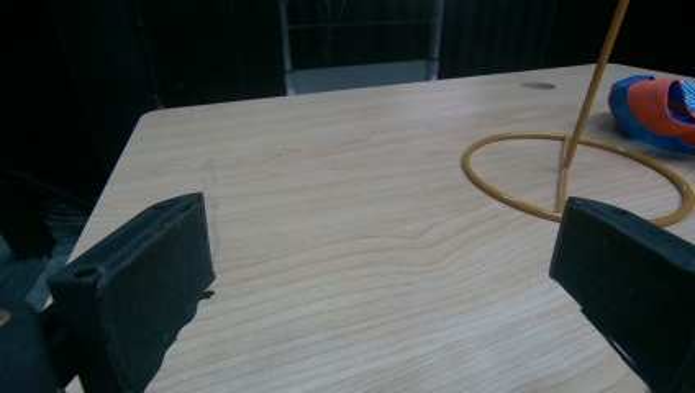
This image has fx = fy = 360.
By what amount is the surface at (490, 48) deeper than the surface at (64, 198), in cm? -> The surface at (490, 48) sits 129.5 centimeters further back.
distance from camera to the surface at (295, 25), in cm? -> It's 165.5 centimeters away.
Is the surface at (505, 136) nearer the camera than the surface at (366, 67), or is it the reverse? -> The surface at (505, 136), by the look of it.
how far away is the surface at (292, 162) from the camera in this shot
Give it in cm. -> That's 32.0 centimeters.
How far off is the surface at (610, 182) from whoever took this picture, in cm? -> The surface at (610, 182) sits about 27.5 centimeters away.
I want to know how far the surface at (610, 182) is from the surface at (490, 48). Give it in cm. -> Best guess: 249.4 centimeters.
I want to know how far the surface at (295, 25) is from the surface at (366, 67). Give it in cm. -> The distance is about 39.8 centimeters.
